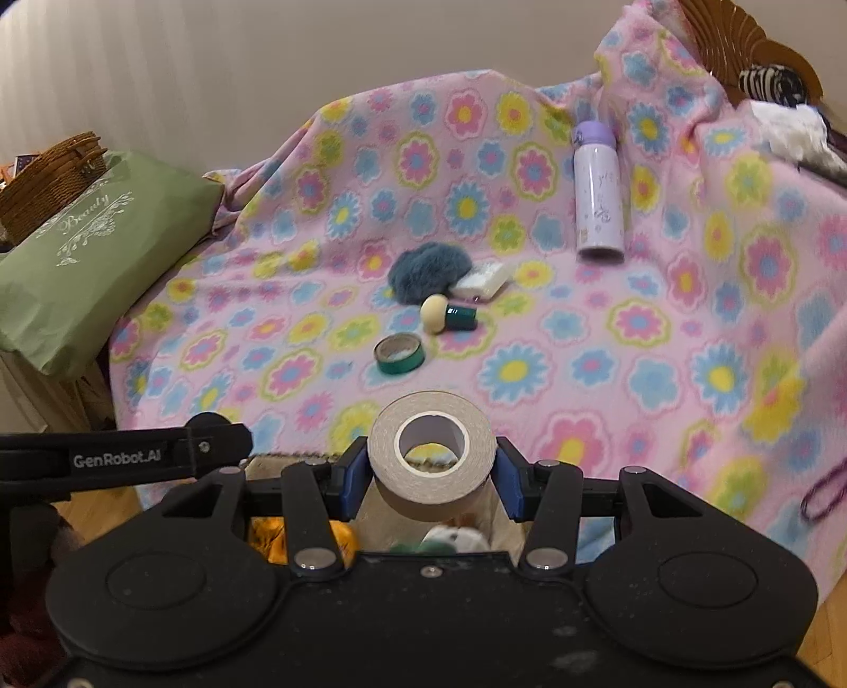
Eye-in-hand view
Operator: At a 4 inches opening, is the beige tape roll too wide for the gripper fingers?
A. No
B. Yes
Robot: A.
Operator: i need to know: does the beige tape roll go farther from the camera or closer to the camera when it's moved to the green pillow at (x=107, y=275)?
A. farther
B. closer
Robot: A.
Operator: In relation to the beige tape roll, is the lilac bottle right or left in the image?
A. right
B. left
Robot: A.
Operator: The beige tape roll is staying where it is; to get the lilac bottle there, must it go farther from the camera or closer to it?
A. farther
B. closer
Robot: B.
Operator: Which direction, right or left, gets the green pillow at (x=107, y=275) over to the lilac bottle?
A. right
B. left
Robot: A.
